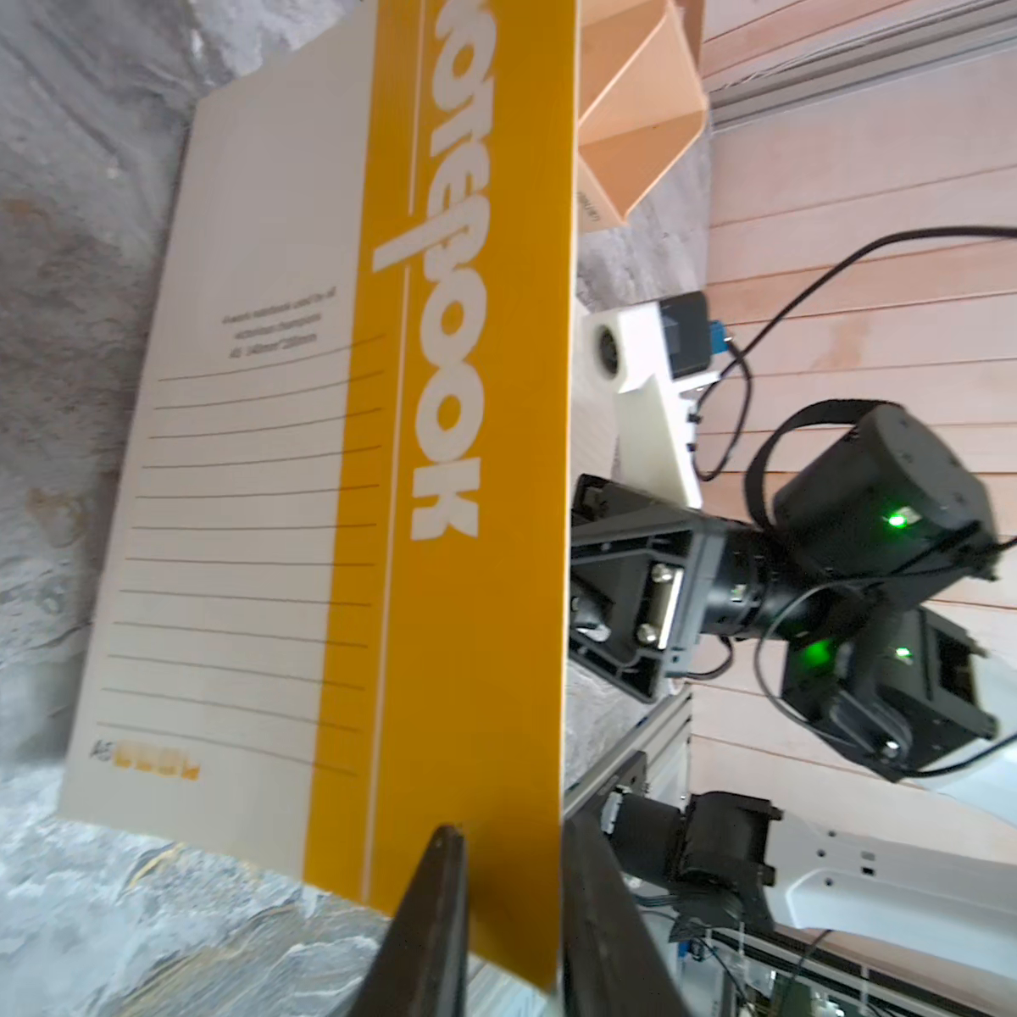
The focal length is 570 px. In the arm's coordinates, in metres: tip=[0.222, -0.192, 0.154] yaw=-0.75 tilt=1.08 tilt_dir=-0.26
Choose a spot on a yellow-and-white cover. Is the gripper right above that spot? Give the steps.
Yellow-and-white cover: pixel (324, 697)
Going straight down, the gripper lands at: (107, 693)
Gap right in the picture ≈ -0.004 m
Gap up in the picture ≈ 0.017 m
Picture right, in the arm's axes = (cos(yaw), sin(yaw)) = (cos(-0.75), sin(-0.75)) = (0.732, -0.682)
Picture up, in the arm's axes = (-sin(yaw), cos(yaw)) = (0.682, 0.732)
Move = gap right × picture right + gap up × picture up = -0.004 × (0.732, -0.682) + 0.017 × (0.682, 0.732) = (0.009, 0.015) m
Goal = tip + move = (0.222, -0.192) + (0.009, 0.015) = (0.231, -0.177) m
Distance to move = √(0.009² + 0.015²) = 0.017 m
Lined up (within 0.02 m)? 0.017 < 0.02, so yes
